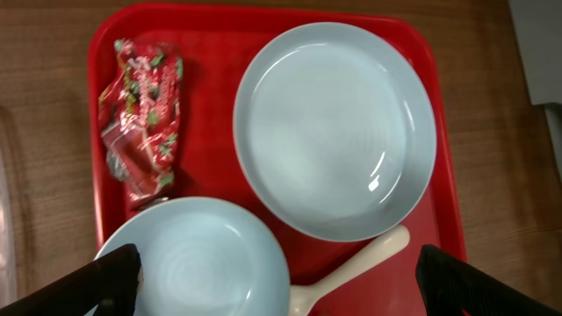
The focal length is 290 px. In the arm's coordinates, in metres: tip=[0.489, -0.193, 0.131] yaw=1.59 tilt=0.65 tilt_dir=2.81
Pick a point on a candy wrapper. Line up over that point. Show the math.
Candy wrapper: pixel (139, 97)
Where the gripper would land: (239, 228)
Gap right in the image ≈ -0.073 m
Gap up in the image ≈ 0.091 m
Image right, in the arm's axes = (cos(yaw), sin(yaw)) = (cos(1.59), sin(1.59)) = (-0.019, 1.000)
Image up, in the arm's axes = (-sin(yaw), cos(yaw)) = (-1.000, -0.019)
Move = gap right × image right + gap up × image up = -0.073 × (-0.019, 1.000) + 0.091 × (-1.000, -0.019) = (-0.090, -0.075) m
Target = tip + move = (0.489, -0.193) + (-0.090, -0.075) = (0.399, -0.268) m
Distance to move = √((-0.090)² + (-0.075)²) = 0.117 m
Lined up before the move (within 0.02 m)? 0.117 ≥ 0.02, so no
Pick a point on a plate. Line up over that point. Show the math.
Plate: pixel (335, 123)
Where the gripper would land: (239, 228)
Gap right in the image ≈ 0.085 m
Gap up in the image ≈ 0.089 m
Image right, in the arm's axes = (cos(yaw), sin(yaw)) = (cos(1.59), sin(1.59)) = (-0.019, 1.000)
Image up, in the arm's axes = (-sin(yaw), cos(yaw)) = (-1.000, -0.019)
Move = gap right × image right + gap up × image up = 0.085 × (-0.019, 1.000) + 0.089 × (-1.000, -0.019) = (-0.091, 0.083) m
Target = tip + move = (0.489, -0.193) + (-0.091, 0.083) = (0.398, -0.110) m
Distance to move = √((-0.091)² + 0.083²) = 0.123 m
Lined up before the move (within 0.02 m)? 0.123 ≥ 0.02, so no
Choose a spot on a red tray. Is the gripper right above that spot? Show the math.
Red tray: pixel (221, 34)
Where the gripper would land: (239, 228)
Gap right in the image ≈ -0.018 m
Gap up in the image ≈ 0.156 m
Image right, in the arm's axes = (cos(yaw), sin(yaw)) = (cos(1.59), sin(1.59)) = (-0.019, 1.000)
Image up, in the arm's axes = (-sin(yaw), cos(yaw)) = (-1.000, -0.019)
Move = gap right × image right + gap up × image up = -0.018 × (-0.019, 1.000) + 0.156 × (-1.000, -0.019) = (-0.156, -0.021) m
Target = tip + move = (0.489, -0.193) + (-0.156, -0.021) = (0.333, -0.214) m
Distance to move = √((-0.156)² + (-0.021)²) = 0.157 m
Lined up (within 0.02 m)? 0.157 ≥ 0.02, so no
